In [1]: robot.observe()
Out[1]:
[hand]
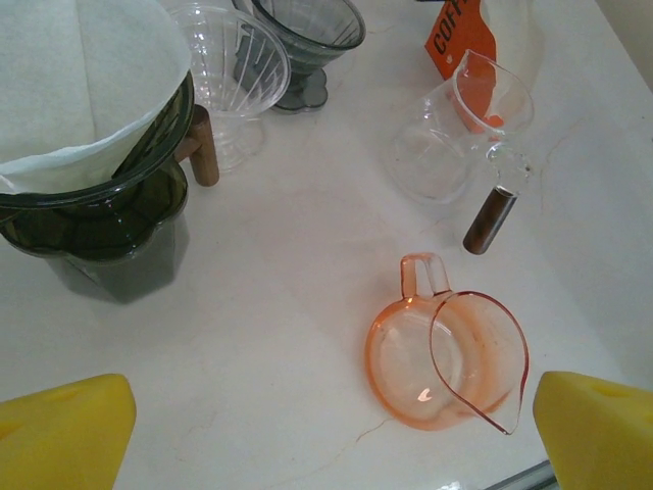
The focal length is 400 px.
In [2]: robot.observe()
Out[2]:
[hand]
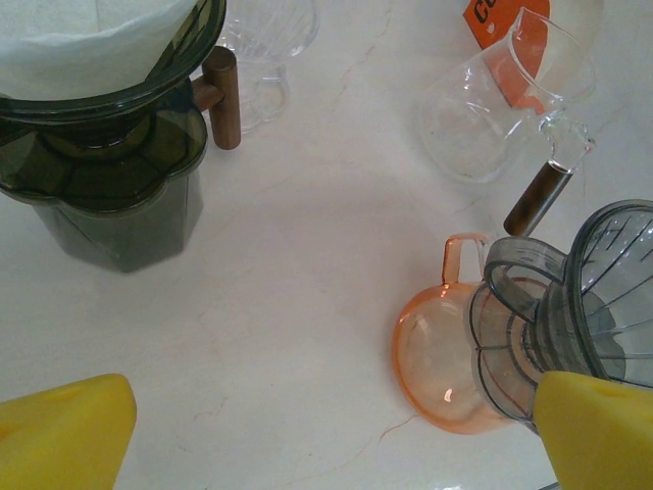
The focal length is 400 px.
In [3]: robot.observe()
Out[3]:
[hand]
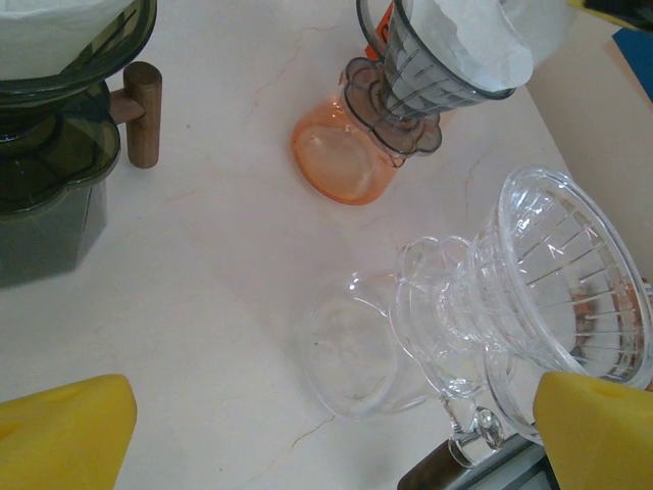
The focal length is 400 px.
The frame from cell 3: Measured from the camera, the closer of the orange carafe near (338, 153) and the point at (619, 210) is the orange carafe near (338, 153).
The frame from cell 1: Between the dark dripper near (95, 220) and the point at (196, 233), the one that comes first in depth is the dark dripper near (95, 220).
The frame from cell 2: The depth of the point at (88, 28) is 15.0 cm.
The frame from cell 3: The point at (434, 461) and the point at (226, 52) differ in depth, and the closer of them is the point at (434, 461).
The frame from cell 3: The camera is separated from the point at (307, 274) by 32.6 cm.
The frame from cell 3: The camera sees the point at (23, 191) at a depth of 15.6 cm.
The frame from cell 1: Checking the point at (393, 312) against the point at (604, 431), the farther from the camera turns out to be the point at (393, 312).
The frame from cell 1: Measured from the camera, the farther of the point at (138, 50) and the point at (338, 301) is the point at (338, 301).
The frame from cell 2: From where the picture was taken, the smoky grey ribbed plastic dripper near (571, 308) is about 14.5 cm away.
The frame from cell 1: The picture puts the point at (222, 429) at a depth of 27.5 cm.
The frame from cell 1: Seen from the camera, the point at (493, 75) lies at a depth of 34.4 cm.
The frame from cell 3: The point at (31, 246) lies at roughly 19.1 cm from the camera.
